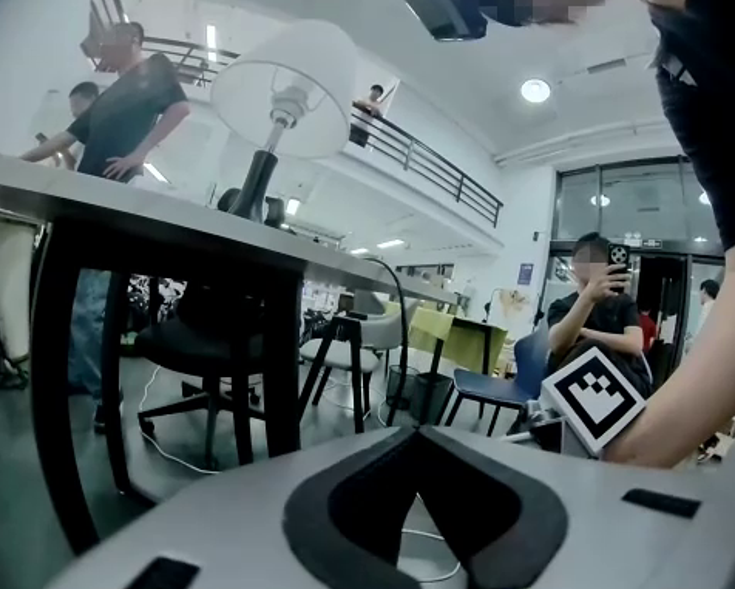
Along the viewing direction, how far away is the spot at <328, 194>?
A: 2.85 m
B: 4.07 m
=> B: 4.07 m
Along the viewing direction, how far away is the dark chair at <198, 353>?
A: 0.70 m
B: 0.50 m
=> A: 0.70 m
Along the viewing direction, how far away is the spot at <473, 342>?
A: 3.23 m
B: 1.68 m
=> B: 1.68 m
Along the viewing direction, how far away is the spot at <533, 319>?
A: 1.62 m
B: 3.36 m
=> B: 3.36 m
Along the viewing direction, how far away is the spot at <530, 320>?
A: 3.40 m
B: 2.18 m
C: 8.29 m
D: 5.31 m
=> A: 3.40 m
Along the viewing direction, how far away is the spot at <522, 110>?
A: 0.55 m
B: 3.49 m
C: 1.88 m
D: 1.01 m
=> B: 3.49 m
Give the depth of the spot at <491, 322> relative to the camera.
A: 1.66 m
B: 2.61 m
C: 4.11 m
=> C: 4.11 m
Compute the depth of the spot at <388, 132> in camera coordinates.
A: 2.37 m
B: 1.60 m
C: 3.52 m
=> C: 3.52 m
